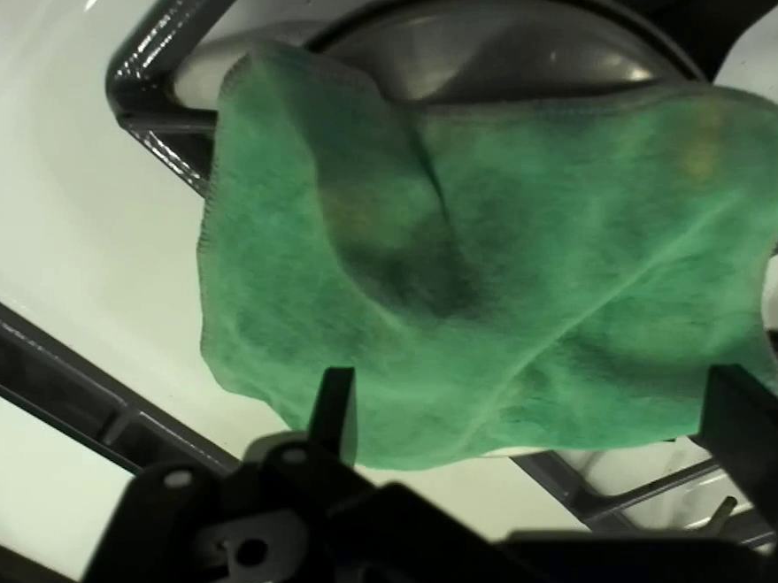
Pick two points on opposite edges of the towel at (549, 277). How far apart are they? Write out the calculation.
True span ≈ 15.8 cm
Edges: (198, 244), (761, 297)
Apparent span = sqrt((761 - 198)^2 + (297 - 244)^2) = 565 px
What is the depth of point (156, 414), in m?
0.401
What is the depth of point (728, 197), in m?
0.163
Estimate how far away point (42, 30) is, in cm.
26.6
